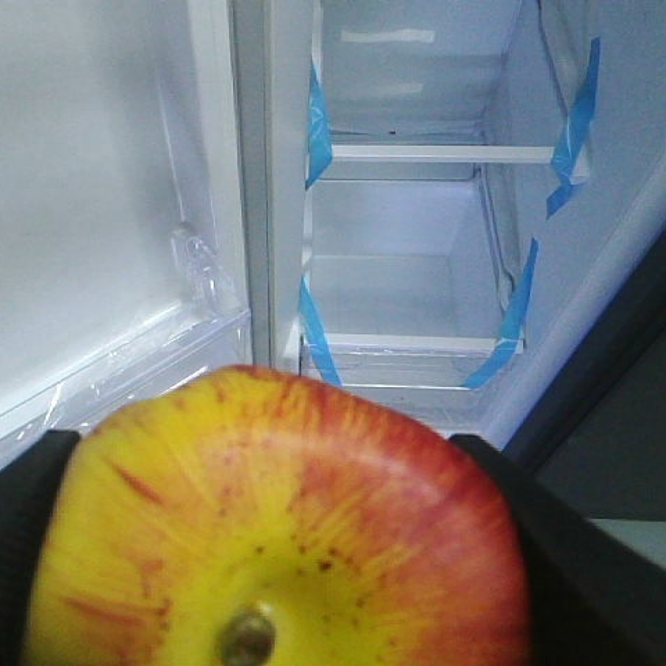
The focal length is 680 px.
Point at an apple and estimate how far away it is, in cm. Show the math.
Pixel: (254, 516)
Edge pixels: (53, 516), (509, 516)
Span in the image = 509 − 53 = 456 px
True span ≈ 5.8 cm
Depth = focal length × true span / span in the image = 680 × 5.8 / 456 = 8.6 cm
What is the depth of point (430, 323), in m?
1.225
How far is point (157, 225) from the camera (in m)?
0.482
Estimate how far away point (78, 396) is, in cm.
49.1
